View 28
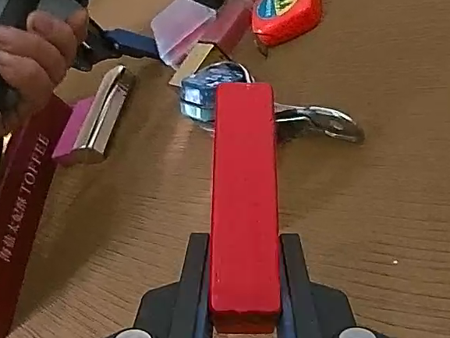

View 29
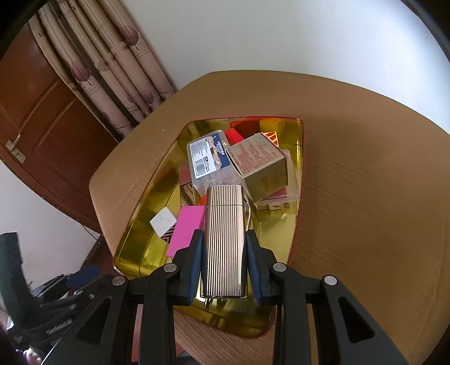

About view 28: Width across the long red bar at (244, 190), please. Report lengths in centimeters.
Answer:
1.4 centimeters
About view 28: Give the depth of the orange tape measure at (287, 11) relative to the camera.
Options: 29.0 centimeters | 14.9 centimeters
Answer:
29.0 centimeters
